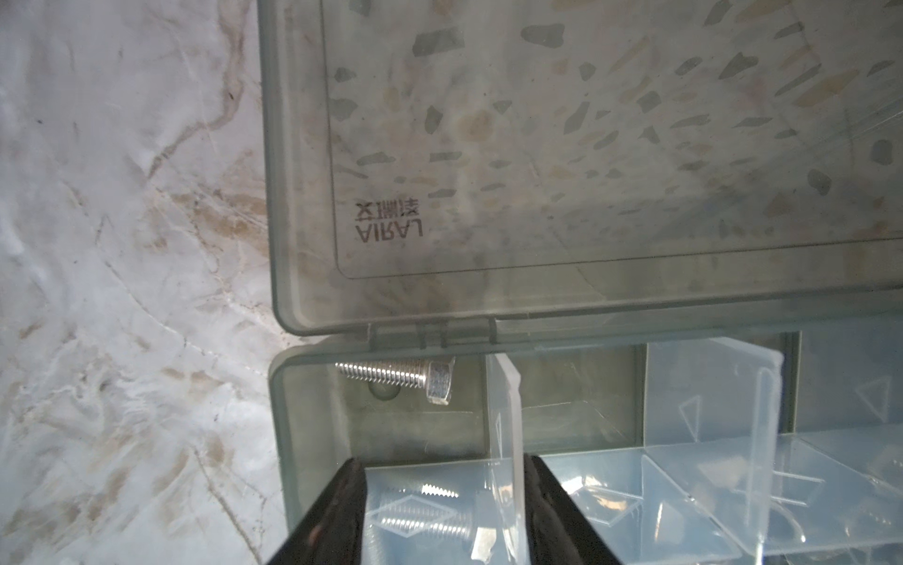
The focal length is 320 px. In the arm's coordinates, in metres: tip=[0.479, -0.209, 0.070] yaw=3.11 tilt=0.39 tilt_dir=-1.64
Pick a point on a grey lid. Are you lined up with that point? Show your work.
Grey lid: pixel (550, 156)
Going straight down, the gripper lands at: (440, 401)
Gap right in the image ~ 0.049 m
Gap up in the image ~ 0.105 m
Image right, in the arm's axes = (cos(yaw), sin(yaw)) = (cos(3.11), sin(3.11)) = (-1.000, 0.032)
Image up, in the arm's axes = (-sin(yaw), cos(yaw)) = (-0.032, -1.000)
Move = gap right * image right + gap up * image up = 0.049 * (-1.000, 0.032) + 0.105 * (-0.032, -1.000) = (-0.052, -0.103) m
New position = tip + move = (0.479, -0.209) + (-0.052, -0.103) = (0.427, -0.312) m
Length of the move = sqrt((-0.052)**2 + (-0.103)**2) = 0.115 m
Lined up (within 0.02 m)? 0.115 >= 0.02, so no
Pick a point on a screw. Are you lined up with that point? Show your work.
Screw: pixel (418, 373)
Going straight down, the gripper lands at: (440, 401)
Gap right in the image ~ -0.010 m
Gap up in the image ~ 0.014 m
Image right, in the arm's axes = (cos(yaw), sin(yaw)) = (cos(3.11), sin(3.11)) = (-1.000, 0.032)
Image up, in the arm's axes = (-sin(yaw), cos(yaw)) = (-0.032, -1.000)
Move = gap right * image right + gap up * image up = -0.010 * (-1.000, 0.032) + 0.014 * (-0.032, -1.000) = (0.010, -0.014) m
New position = tip + move = (0.479, -0.209) + (0.010, -0.014) = (0.489, -0.223) m
Length of the move = sqrt(0.010**2 + (-0.014)**2) = 0.017 m
Lined up (within 0.02 m)? 0.017 < 0.02, so yes
